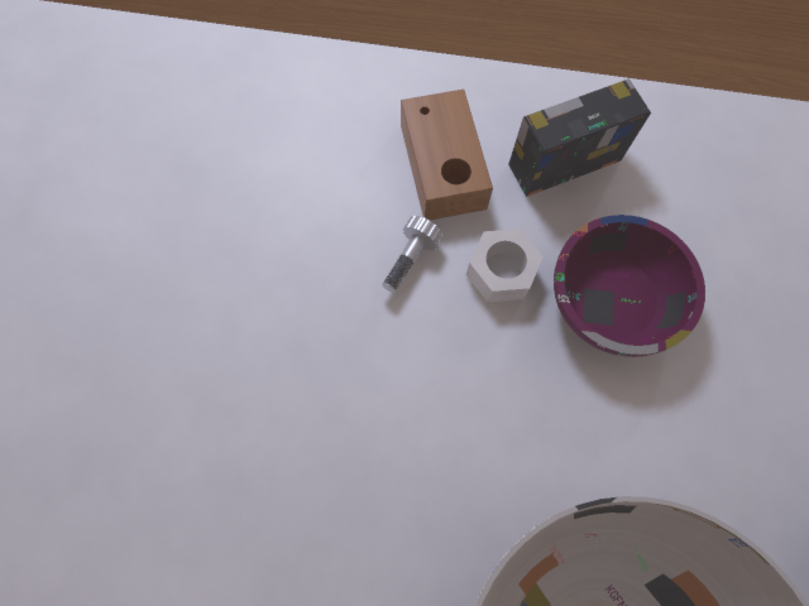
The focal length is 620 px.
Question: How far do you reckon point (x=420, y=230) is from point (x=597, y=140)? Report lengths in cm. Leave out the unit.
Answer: 12

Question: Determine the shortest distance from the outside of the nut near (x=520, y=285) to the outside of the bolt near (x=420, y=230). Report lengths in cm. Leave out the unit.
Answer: 2

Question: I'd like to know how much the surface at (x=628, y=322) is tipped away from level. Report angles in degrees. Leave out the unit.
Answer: 0

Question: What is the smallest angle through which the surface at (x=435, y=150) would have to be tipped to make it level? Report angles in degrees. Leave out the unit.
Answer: 0

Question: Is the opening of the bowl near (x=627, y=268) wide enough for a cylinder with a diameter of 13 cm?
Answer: Nope.

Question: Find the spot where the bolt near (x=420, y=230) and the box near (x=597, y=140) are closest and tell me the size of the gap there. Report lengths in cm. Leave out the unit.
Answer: 6

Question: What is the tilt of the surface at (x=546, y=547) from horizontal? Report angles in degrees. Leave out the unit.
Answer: 55

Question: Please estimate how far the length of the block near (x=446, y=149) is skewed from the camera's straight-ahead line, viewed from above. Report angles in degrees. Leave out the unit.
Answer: 13

